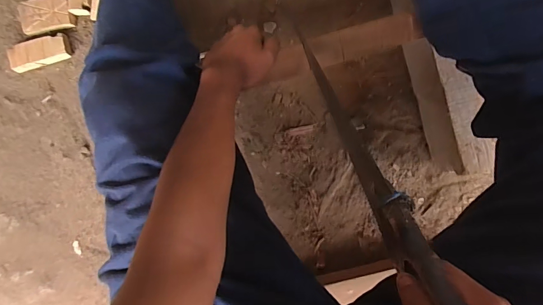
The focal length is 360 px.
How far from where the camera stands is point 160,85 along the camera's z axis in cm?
39.8

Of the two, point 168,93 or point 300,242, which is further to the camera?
point 300,242

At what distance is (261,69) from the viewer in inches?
18.00

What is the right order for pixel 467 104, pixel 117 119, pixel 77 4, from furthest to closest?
pixel 77 4, pixel 467 104, pixel 117 119

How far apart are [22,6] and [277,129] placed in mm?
510

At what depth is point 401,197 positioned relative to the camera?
0.308 m

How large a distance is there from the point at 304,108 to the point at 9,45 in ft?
1.777

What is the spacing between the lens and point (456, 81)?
53.0cm

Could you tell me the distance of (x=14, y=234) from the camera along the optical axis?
0.644 meters

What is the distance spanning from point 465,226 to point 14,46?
75.3 cm

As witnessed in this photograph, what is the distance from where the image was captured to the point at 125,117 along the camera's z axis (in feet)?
1.174

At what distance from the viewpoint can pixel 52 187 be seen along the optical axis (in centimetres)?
63.9

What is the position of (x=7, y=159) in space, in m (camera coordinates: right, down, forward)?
(-0.472, 0.011, 0.636)

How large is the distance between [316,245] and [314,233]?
0.022 meters

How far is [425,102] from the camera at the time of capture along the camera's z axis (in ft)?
2.002

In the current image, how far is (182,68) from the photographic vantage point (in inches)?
16.67

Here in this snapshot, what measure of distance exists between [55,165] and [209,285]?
0.515 metres

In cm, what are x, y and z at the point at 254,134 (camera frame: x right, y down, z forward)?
(-3.1, -3.3, 63.8)

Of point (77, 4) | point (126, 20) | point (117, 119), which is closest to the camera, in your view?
point (117, 119)

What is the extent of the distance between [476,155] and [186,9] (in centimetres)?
53.5

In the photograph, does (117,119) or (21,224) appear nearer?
(117,119)

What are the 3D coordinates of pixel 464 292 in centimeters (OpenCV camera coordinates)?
(13.7, 9.9, 25.8)

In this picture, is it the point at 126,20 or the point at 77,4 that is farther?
the point at 77,4
